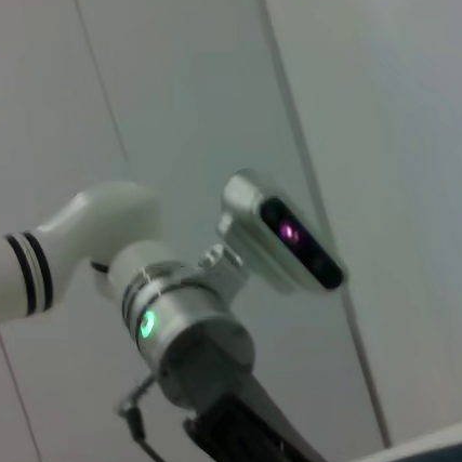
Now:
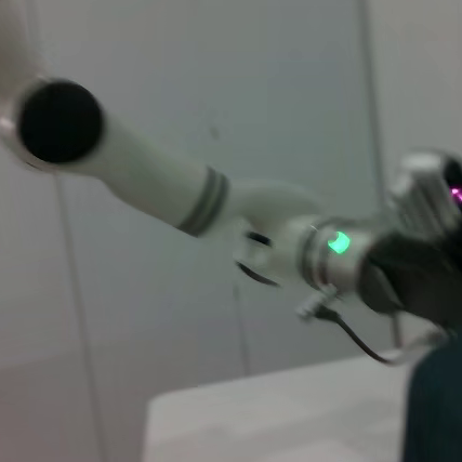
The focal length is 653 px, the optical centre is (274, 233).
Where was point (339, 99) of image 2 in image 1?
[275, 160]
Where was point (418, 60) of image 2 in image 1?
[343, 117]
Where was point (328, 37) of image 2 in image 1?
[253, 99]
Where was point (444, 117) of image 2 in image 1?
[378, 177]
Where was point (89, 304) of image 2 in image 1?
[35, 422]
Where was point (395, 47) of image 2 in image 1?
[320, 103]
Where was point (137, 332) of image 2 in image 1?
[93, 444]
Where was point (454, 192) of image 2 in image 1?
moved
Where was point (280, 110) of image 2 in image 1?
[214, 182]
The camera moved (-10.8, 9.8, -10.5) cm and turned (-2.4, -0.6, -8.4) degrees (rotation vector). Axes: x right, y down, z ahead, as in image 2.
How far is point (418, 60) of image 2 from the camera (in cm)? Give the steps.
Match in image 1: (343, 117)
Lens distortion: small
Without the rotation = (343, 117) rotated by (2.4, 0.6, 8.4) degrees = (369, 100)
Disparity in x = 369 − 418 = -49 px
Pixels from centre = 369 − 274 = 95 px
Depth = (focal length × move right − pixels from centre × move ahead) / disparity = (653 × (-10.8) − 95 × (-10.5)) / (-49) = (-7052.4 − (-997.5)) / (-49) = -6054.9 / (-49) = 123.6 cm
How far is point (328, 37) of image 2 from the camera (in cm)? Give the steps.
Match in image 1: (253, 99)
Lens distortion: small
Without the rotation = (253, 99) rotated by (2.4, 0.6, 8.4) degrees = (282, 69)
Disparity in x = 282 − 328 = -46 px
Pixels from centre = 282 − 274 = 8 px
Depth = (focal length × move right − pixels from centre × move ahead) / disparity = (653 × (-10.8) − 8 × (-10.5)) / (-46) = (-7052.4 − (-84)) / (-46) = -6968.4 / (-46) = 151.5 cm
